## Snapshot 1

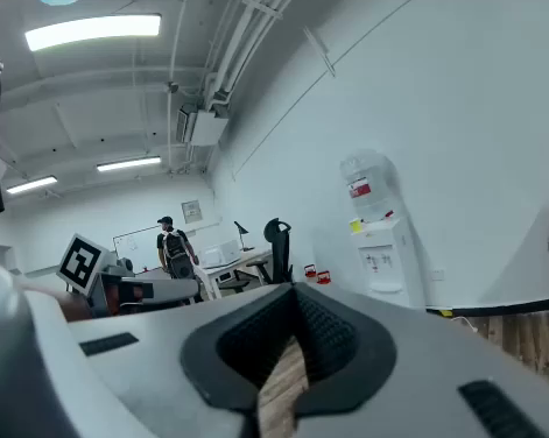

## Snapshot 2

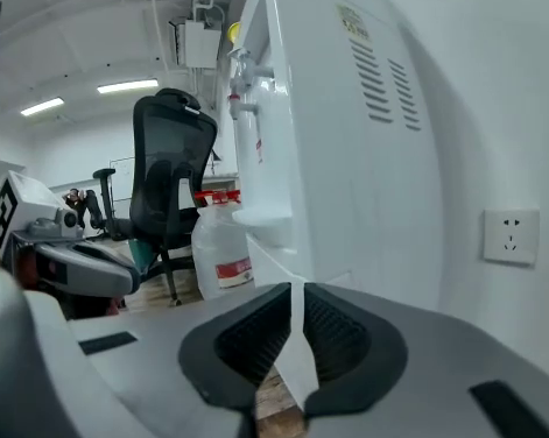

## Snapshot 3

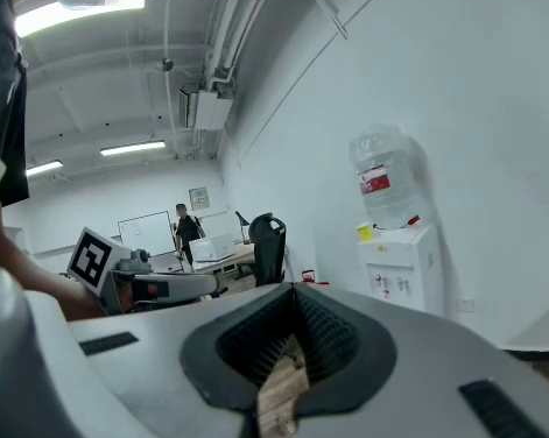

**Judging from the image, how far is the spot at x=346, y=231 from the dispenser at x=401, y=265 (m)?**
0.629

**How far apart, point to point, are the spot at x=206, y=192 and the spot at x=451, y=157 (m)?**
4.560

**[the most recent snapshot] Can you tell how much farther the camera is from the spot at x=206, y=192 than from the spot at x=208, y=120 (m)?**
1.783

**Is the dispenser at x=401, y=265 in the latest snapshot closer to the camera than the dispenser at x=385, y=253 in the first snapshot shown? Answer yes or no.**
Yes.

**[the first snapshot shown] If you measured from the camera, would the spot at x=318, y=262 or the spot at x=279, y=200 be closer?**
spot at x=318, y=262

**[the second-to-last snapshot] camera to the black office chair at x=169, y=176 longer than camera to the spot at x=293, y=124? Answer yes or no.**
Yes.

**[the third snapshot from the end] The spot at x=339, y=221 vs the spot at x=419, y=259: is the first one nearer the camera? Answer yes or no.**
No.

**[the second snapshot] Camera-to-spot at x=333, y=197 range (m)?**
0.142

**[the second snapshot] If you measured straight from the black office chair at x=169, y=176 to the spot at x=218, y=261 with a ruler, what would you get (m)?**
0.509

